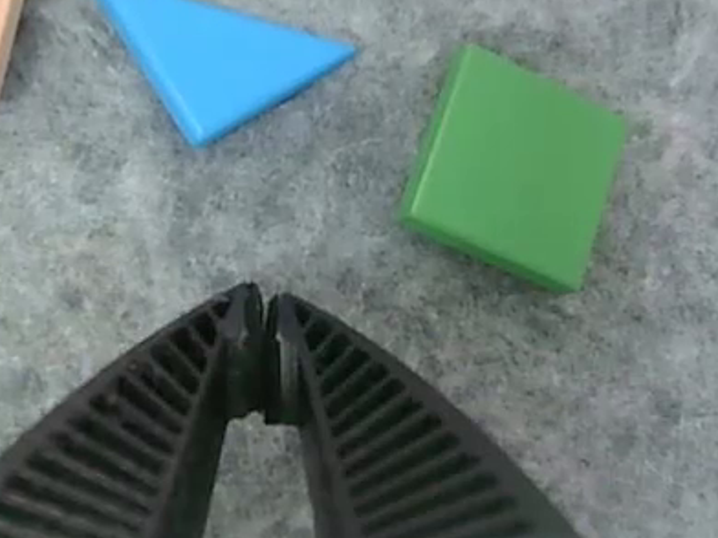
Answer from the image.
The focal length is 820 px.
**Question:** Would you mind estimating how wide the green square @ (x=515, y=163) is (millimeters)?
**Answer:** About 36 millimeters.

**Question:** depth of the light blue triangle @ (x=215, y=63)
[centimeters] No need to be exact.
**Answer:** About 14 centimeters.

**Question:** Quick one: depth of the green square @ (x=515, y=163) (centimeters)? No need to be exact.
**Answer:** About 15 centimeters.

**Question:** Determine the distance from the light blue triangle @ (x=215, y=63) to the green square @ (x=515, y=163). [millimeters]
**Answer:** About 57 millimeters.

